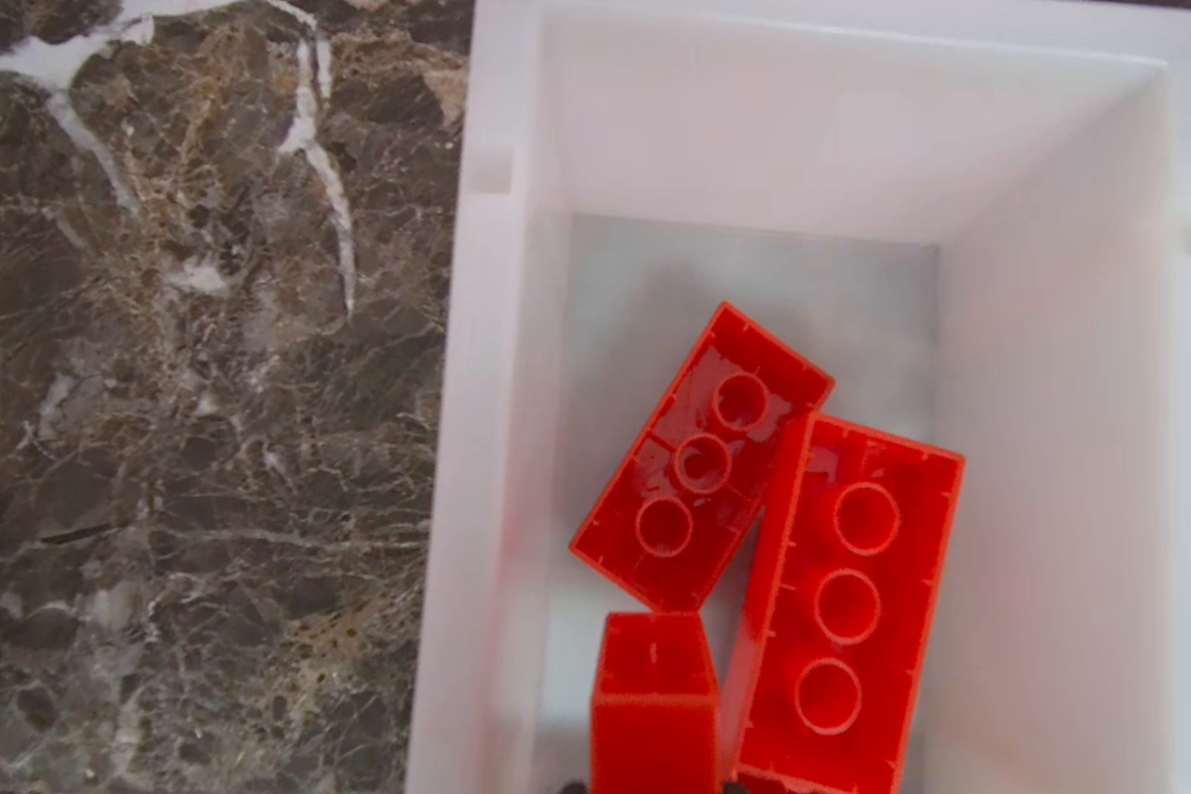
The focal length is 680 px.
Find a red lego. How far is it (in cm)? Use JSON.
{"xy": [676, 509], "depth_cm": 15.4}
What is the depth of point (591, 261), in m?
0.179
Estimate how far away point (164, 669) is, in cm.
16.9
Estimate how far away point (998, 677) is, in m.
0.143
